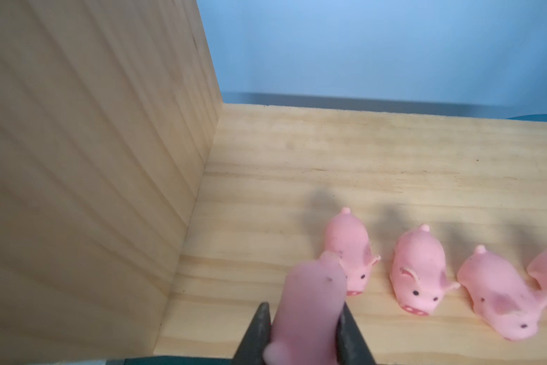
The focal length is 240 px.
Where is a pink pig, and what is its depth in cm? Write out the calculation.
Pixel: (421, 284)
Endpoints: (392, 285), (445, 260)
Apparent size = sqrt((445 - 392)^2 + (285 - 260)^2) = 59 px
True size ≈ 3.6 cm
Distance from the camera = focal length * true size / apparent size = 240 * 3.6 / 59 = 14.6 cm
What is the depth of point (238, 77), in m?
0.338
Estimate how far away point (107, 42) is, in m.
0.101
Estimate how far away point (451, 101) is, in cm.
36.8
